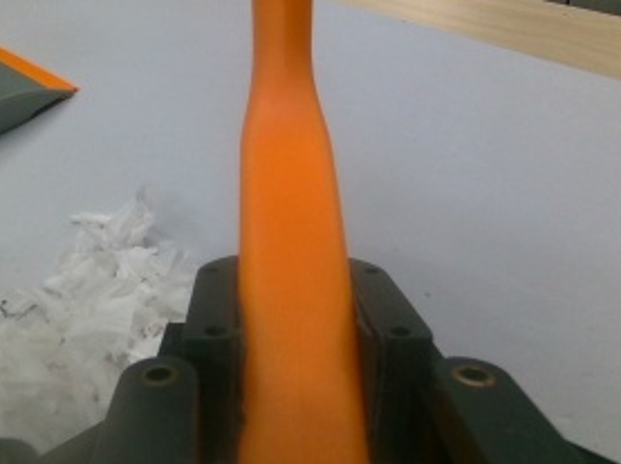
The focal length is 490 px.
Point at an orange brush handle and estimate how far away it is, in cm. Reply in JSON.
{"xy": [303, 453], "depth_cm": 7.7}
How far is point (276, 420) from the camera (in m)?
0.08
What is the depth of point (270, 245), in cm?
9.6
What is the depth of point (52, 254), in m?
0.25
